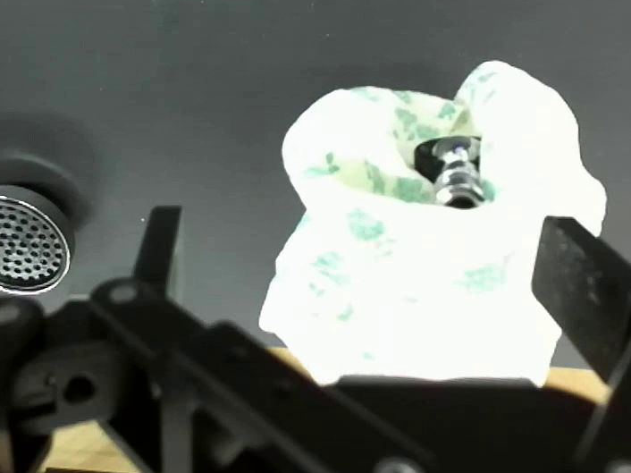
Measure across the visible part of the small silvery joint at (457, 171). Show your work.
Actual size ≈ 2.1 cm
Edge pixels: (421, 175), (479, 170)
Apparent size = √((479 − 421)² + (175 − 170)²) = 58 px
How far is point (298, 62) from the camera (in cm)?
42.6
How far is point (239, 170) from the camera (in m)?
0.474
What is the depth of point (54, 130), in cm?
47.2
